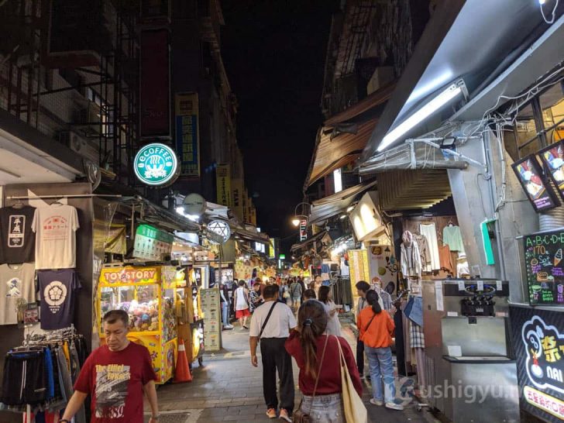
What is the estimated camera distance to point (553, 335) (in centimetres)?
462

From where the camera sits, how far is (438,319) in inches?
225

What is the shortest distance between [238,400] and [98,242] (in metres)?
3.79

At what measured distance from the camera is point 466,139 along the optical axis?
6.35 metres

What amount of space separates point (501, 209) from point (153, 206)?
632cm

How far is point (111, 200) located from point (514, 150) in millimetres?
6467

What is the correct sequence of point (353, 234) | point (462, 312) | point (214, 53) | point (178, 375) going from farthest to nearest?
point (214, 53) → point (353, 234) → point (178, 375) → point (462, 312)

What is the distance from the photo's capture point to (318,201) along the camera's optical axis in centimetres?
1255

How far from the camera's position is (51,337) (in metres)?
5.20

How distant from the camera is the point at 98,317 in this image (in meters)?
8.06

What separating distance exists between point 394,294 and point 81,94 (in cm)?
1149

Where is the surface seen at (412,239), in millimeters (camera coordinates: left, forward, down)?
(-3235, 10078, 701)

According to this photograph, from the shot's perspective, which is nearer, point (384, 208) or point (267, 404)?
point (267, 404)

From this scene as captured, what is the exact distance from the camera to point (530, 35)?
4828mm

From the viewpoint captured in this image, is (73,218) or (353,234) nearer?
(73,218)

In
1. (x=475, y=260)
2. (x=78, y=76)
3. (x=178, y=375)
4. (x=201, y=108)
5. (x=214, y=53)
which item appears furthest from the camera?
(x=214, y=53)

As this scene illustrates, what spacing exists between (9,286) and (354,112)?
21.8ft

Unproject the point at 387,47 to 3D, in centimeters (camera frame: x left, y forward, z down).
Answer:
(-363, 1398, -563)

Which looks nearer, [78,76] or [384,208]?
[384,208]

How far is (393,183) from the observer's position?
32.4 feet

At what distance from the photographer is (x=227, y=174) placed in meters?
30.0

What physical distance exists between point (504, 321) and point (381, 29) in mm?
12551

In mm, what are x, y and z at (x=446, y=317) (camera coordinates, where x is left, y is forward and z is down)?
(-2254, 5566, 1448)
